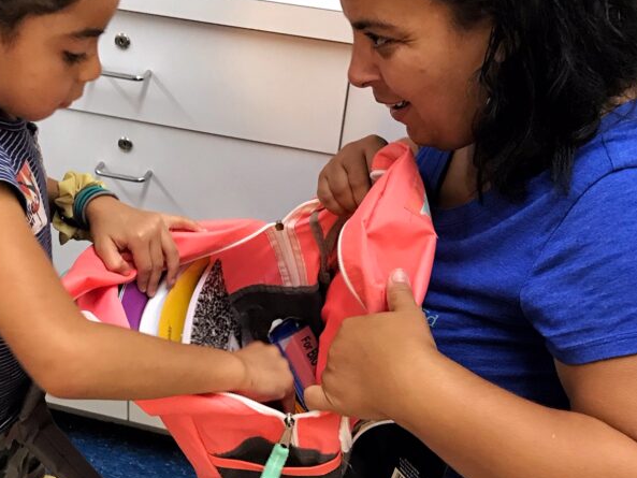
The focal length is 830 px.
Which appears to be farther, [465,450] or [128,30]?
[128,30]

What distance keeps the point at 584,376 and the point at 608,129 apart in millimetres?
222

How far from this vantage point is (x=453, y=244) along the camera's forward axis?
84 cm

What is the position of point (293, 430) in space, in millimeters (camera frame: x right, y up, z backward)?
(-24, -179, -776)

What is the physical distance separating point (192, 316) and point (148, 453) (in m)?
0.94

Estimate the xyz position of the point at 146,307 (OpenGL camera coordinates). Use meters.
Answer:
(-0.19, -0.08, -0.91)

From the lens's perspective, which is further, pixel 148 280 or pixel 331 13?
pixel 331 13

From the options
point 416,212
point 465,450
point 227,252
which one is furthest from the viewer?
point 227,252

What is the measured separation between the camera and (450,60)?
76 centimetres

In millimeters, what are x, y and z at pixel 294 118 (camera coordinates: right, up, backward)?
(-40, 199, -1382)

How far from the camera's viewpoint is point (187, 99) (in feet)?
4.58

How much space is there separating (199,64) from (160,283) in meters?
0.54

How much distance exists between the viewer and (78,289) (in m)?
0.86

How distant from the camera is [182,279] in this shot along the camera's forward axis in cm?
97

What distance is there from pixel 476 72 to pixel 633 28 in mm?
173

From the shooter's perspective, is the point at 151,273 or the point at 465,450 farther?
the point at 151,273

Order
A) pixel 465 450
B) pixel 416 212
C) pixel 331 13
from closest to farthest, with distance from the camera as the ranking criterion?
1. pixel 465 450
2. pixel 416 212
3. pixel 331 13

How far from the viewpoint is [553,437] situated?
2.19 feet

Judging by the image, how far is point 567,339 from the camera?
27.2 inches

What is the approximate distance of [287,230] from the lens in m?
0.98

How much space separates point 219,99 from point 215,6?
0.16m

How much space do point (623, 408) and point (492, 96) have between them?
0.96 ft

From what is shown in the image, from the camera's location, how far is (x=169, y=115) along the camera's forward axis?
1.41 meters
